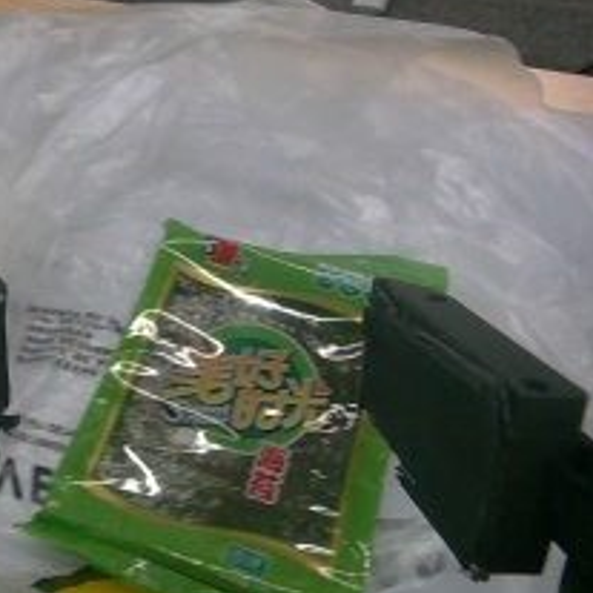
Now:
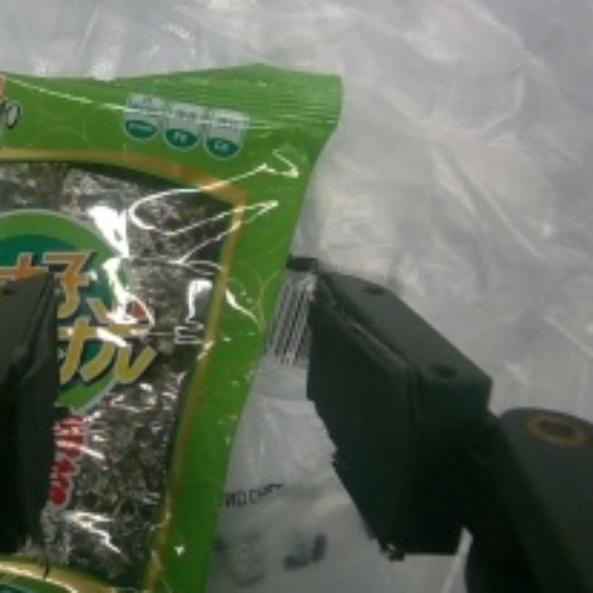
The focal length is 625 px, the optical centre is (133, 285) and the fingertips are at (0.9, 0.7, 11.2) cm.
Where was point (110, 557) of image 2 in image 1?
[304, 542]
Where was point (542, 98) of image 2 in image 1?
[577, 289]
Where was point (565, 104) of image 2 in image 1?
[591, 293]
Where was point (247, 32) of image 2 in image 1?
[384, 236]
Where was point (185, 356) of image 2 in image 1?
[351, 421]
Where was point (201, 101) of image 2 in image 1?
[362, 271]
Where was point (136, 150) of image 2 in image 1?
[321, 295]
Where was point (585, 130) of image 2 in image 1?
out of view
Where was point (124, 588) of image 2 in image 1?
[314, 563]
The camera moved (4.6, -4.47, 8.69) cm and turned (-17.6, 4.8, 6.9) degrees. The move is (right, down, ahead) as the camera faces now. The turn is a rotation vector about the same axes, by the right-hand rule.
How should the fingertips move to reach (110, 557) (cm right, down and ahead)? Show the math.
In image 1: (304, 542)
Lens distortion: small
With the camera's turn undone = (304, 542) rotated by (17.6, -4.8, -6.9) degrees = (255, 318)
Disparity in y = 318 - 557 = -239 px
Pixels from centre = 318 - 285 = 33 px
Depth = (focal length * move down - pixels from centre * move ahead) / disparity = (625 * (-4.47) - 33 * 8.69) / (-239) = (-2793.75 - 286.77) / (-239) = -3080.52 / (-239) = 12.9 cm
Right of the camera = (x - centre x) * depth / focal length = (110 - 133) * 12.9 / 625 = -0.5 cm
Down from the camera = (y - centre y) * depth / focal length = (557 - 285) * 12.9 / 625 = 5.6 cm
From the fingertips = (right, down, depth) - fingertips = (-0.5, 5.6, 12.9) - (0.9, 0.7, 11.2) = (-1.4, 4.9, 1.7) cm
Between the fingers? no
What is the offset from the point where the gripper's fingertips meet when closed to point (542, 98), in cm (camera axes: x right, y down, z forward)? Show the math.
In image 1: (577, 289)
Lens distortion: small
With the camera's turn undone = (577, 289) rotated by (17.6, -4.8, -6.9) degrees = (511, 45)
Disparity in y = 45 - 98 = -53 px
Pixels from centre = 45 - 285 = -240 px
Depth = (focal length * move down - pixels from centre * move ahead) / disparity = (625 * (-4.47) - (-240) * 8.69) / (-53) = (-2793.75 - (-2085.6)) / (-53) = -708.15 / (-53) = 13.4 cm
Right of the camera = (x - centre x) * depth / focal length = (542 - 133) * 13.4 / 625 = 8.8 cm
Down from the camera = (y - centre y) * depth / focal length = (98 - 285) * 13.4 / 625 = -4.0 cm
From the fingertips = (right, down, depth) - fingertips = (8.8, -4.0, 13.4) - (0.9, 0.7, 11.2) = (7.9, -4.7, 2.2) cm
Between the fingers? no
